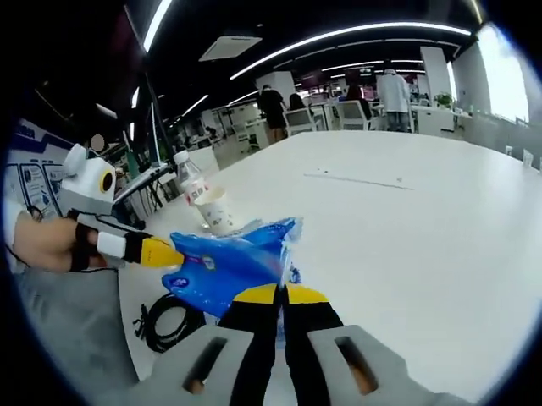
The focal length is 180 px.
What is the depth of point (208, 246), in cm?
15.1
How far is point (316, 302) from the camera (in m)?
0.084
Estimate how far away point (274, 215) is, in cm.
36.1
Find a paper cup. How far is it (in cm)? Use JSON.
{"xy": [213, 205], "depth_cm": 30.1}
